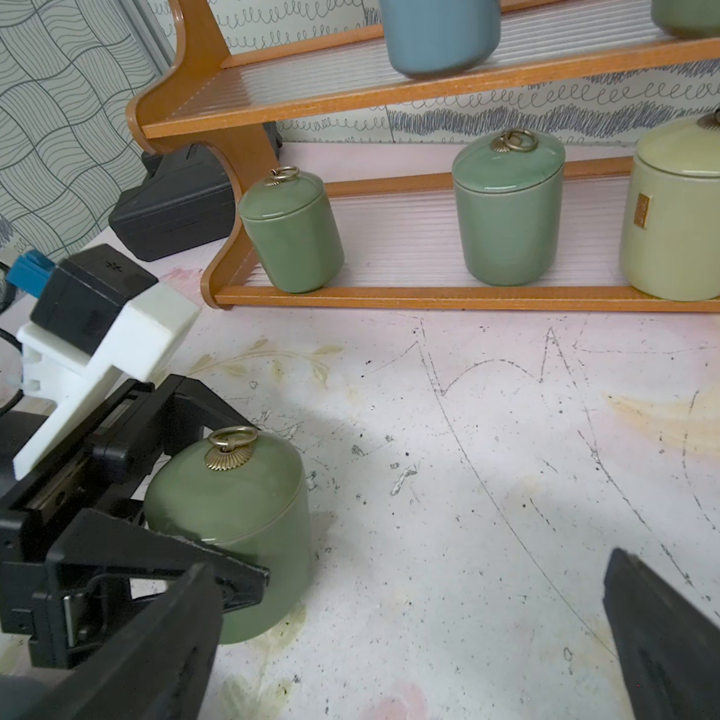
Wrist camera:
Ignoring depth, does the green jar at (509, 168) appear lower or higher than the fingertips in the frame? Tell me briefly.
The green jar at (509, 168) is higher in the frame.
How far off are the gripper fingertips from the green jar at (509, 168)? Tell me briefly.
The fingertips are 251 mm from the green jar at (509, 168).
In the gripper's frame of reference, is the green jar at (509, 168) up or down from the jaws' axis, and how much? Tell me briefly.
Move 69 mm up.
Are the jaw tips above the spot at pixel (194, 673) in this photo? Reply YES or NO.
YES.
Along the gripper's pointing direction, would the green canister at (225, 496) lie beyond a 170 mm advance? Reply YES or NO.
NO
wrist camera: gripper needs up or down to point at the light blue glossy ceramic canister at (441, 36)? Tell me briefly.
Shift up.
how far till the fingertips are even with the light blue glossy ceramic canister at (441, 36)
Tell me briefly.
About 224 mm along the axis.
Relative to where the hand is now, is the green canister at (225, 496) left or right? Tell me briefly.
Easy: left.
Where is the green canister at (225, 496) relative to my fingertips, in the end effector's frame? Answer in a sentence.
Go 87 mm to the left, 52 mm down and 77 mm forward.
